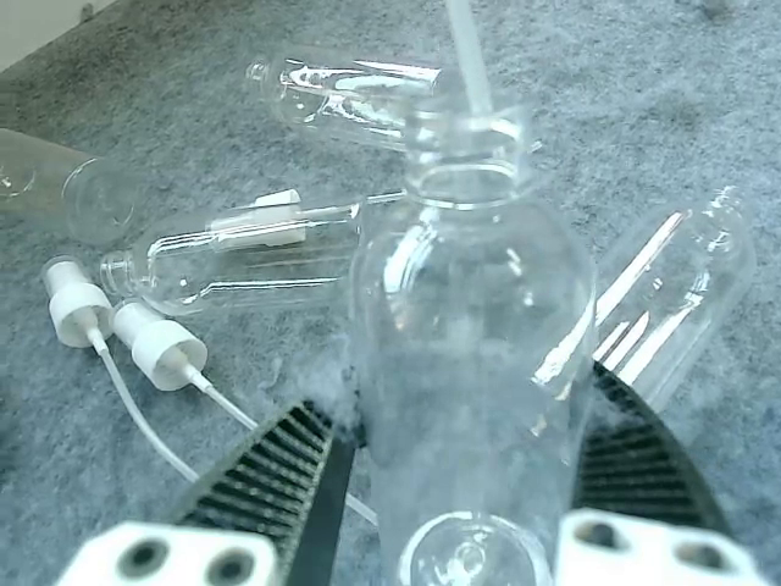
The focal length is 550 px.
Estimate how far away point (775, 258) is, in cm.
20.1
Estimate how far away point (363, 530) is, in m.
0.172
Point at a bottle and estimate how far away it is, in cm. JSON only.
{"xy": [681, 267], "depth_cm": 20.5}
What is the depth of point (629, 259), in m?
0.212
